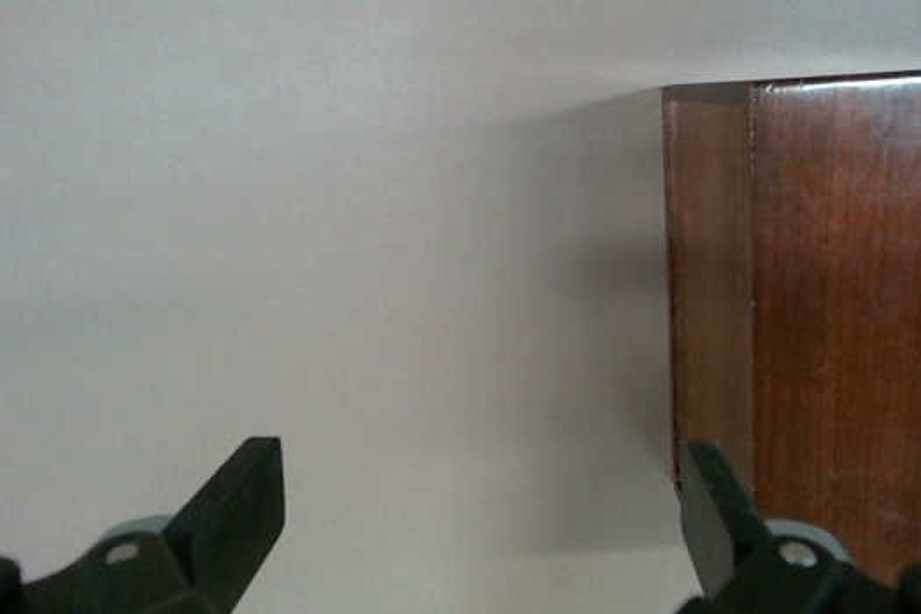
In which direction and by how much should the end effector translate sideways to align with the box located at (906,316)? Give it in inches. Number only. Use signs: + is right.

8.3

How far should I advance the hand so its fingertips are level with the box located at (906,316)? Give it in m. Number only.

0.191

